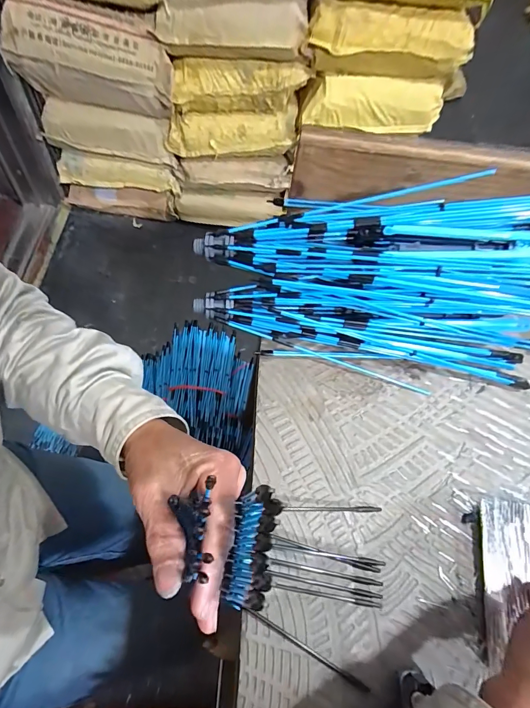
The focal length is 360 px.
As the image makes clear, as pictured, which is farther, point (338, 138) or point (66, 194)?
point (66, 194)

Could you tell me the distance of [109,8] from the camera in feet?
3.360

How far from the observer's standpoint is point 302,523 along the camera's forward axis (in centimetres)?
27.4

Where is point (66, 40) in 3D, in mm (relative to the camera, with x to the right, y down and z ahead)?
(-534, -801, 1060)

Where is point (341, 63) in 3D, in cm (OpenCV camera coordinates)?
(19.1, -74.7, 113.5)

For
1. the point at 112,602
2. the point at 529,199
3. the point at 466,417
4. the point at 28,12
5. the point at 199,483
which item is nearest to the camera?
the point at 199,483

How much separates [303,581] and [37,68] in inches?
55.93

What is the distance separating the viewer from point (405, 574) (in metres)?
0.266

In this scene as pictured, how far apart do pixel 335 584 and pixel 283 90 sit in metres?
1.314

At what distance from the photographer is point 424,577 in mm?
267

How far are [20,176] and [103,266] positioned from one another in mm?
410

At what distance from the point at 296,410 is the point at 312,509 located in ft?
0.286

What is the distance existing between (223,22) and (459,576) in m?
1.291

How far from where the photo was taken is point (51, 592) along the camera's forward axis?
39.0 cm

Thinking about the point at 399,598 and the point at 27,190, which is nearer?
the point at 399,598

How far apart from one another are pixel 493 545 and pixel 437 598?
0.065 metres

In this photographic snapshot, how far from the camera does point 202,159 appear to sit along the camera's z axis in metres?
1.312

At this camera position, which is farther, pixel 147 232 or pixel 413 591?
pixel 147 232

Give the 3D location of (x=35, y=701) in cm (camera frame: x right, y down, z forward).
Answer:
(-24.9, 37.8, 31.7)

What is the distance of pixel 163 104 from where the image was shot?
1.196 meters

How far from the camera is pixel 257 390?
0.335 metres

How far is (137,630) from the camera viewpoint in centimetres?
37.6

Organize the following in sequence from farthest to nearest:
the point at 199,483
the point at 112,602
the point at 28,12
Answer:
the point at 28,12 → the point at 112,602 → the point at 199,483
